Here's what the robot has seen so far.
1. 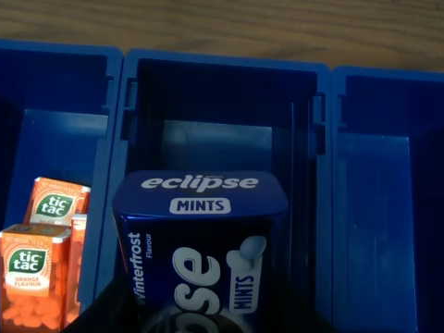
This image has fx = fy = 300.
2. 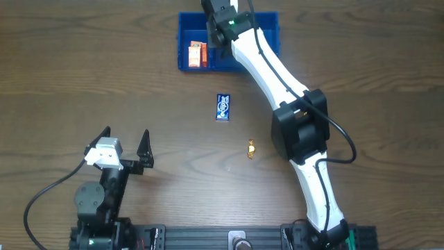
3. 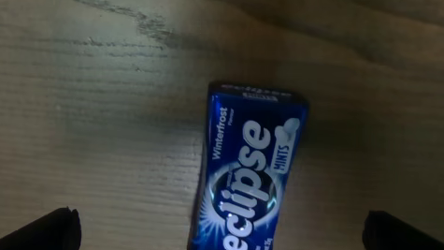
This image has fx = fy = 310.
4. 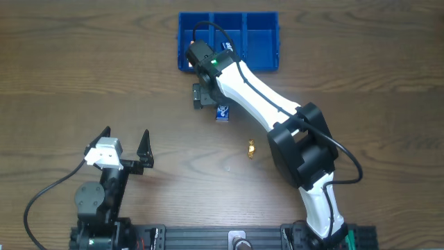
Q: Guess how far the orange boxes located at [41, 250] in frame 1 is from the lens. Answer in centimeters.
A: 16.4 cm
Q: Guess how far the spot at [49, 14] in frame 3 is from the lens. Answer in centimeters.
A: 12.4 cm
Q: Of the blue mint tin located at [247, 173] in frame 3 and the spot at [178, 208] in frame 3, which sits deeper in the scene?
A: the spot at [178, 208] in frame 3
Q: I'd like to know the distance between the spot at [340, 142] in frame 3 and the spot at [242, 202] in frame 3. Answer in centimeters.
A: 5.5 cm
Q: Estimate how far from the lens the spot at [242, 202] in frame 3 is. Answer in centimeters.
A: 12.2 cm
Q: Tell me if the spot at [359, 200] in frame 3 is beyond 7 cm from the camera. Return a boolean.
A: true
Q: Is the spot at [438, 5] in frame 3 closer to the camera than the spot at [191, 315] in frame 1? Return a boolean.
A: false
